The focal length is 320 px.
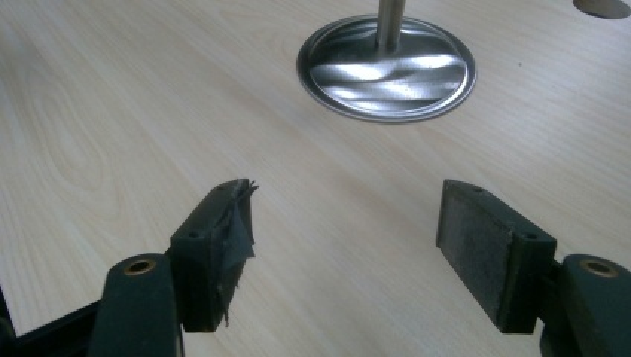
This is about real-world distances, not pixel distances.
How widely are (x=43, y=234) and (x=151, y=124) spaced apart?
0.321 ft

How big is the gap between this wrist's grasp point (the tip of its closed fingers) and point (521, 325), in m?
0.06

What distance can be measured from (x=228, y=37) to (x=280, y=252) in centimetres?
21.9

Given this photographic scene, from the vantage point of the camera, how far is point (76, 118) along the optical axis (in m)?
0.25

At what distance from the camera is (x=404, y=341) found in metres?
0.15

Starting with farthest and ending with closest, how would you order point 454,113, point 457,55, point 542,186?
point 457,55, point 454,113, point 542,186

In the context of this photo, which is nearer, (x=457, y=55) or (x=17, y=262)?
(x=17, y=262)

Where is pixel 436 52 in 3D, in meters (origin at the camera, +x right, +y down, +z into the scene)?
(0.100, -0.103, 0.266)

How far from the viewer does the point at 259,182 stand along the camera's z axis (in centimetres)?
20.9

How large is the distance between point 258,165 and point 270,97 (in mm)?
67

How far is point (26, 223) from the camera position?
0.655ft

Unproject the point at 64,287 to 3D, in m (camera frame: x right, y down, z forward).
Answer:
(-0.137, 0.060, 0.176)

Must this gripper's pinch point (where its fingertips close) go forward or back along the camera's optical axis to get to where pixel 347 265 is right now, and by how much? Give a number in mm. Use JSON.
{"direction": "forward", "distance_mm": 63}

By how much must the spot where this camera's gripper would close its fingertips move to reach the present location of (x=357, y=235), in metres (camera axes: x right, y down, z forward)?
(0.016, 0.026, 0.073)

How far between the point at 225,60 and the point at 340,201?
0.565ft

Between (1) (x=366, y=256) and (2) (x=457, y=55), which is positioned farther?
(2) (x=457, y=55)

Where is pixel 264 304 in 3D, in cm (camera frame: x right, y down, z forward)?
(-2.6, 6.5, 16.6)

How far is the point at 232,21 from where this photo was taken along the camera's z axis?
31.7 cm

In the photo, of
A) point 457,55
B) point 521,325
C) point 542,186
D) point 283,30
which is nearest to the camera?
point 521,325

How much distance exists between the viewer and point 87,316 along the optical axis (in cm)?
6.1

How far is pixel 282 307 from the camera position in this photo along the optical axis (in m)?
0.17

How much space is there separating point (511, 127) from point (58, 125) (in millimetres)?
335

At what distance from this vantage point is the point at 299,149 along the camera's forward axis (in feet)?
0.73

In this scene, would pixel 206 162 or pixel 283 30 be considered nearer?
pixel 206 162

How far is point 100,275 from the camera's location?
17.8 cm

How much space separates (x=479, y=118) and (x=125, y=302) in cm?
24.2

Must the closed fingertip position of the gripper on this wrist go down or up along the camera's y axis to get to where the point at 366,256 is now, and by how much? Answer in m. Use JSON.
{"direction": "down", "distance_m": 0.037}
